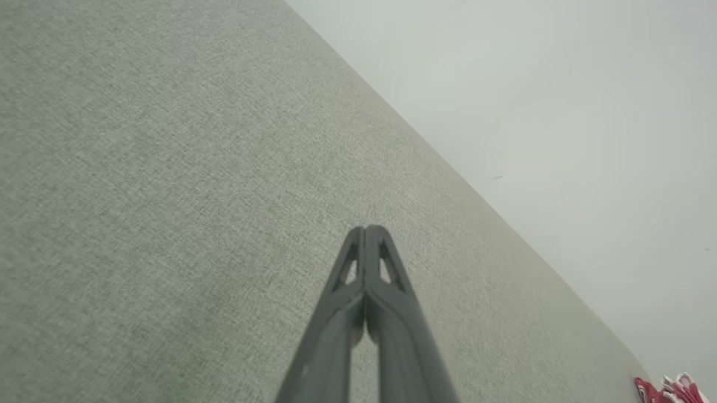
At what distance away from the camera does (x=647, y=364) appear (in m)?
0.827

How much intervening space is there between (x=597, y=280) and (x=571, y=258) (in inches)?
3.43

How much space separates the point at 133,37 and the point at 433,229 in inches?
9.67

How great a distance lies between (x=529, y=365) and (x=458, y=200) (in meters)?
0.180

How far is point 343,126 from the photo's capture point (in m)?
0.308

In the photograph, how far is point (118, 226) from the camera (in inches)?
5.78

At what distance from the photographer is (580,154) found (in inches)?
24.51

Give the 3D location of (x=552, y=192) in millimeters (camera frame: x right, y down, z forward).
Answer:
(363, -16, 666)

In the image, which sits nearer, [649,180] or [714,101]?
[714,101]

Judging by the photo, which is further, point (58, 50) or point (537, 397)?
point (537, 397)

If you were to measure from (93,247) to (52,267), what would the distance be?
1.5cm

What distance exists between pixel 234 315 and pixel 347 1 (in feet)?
1.816

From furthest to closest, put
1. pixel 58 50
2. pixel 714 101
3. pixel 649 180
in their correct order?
1. pixel 649 180
2. pixel 714 101
3. pixel 58 50

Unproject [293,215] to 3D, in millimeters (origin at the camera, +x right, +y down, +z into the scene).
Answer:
(-37, 9, 208)

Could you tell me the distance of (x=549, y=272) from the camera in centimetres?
50.0

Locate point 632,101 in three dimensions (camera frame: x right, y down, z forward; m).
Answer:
(0.439, -0.160, 0.568)

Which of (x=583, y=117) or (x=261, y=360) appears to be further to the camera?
(x=583, y=117)

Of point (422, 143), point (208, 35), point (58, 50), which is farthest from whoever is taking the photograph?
point (422, 143)

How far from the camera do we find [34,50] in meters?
0.166

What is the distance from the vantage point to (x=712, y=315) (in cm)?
72.8

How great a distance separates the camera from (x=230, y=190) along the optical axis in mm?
190

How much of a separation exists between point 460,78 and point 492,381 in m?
0.491

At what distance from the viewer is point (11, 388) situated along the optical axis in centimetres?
10.2
